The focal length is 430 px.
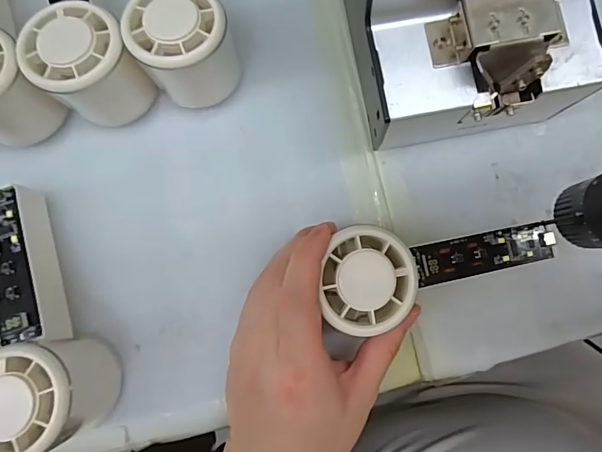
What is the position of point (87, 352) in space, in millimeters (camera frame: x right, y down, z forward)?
(-129, 77, 293)

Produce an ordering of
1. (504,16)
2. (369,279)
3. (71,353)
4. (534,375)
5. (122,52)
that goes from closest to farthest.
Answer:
(504,16), (369,279), (122,52), (71,353), (534,375)

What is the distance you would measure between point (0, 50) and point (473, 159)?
0.963ft

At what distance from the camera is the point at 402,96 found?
21.0 cm

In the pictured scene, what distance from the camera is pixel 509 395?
0.38 metres

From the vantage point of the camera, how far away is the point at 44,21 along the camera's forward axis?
25.7 cm

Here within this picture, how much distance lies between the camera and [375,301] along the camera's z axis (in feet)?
0.74

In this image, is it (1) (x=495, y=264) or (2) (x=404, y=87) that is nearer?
(2) (x=404, y=87)

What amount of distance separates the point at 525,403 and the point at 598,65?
0.979 feet

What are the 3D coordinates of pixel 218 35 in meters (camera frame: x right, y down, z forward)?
(-0.046, -0.110, 0.246)

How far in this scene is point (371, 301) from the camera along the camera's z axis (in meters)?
0.22

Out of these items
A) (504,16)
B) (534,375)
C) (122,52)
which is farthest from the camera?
(534,375)

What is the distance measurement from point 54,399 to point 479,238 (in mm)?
242

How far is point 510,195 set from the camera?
0.27 m

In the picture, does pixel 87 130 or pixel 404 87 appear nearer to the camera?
pixel 404 87

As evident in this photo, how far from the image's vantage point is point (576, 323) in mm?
259

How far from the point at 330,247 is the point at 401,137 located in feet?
0.34

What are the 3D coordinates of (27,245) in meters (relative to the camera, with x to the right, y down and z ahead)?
(-0.159, 0.010, 0.278)

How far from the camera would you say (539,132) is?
0.28 m

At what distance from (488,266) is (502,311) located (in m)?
0.05

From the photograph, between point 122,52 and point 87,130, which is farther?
point 87,130

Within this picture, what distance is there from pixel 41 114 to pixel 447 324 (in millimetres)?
293

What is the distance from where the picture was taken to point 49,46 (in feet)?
0.82
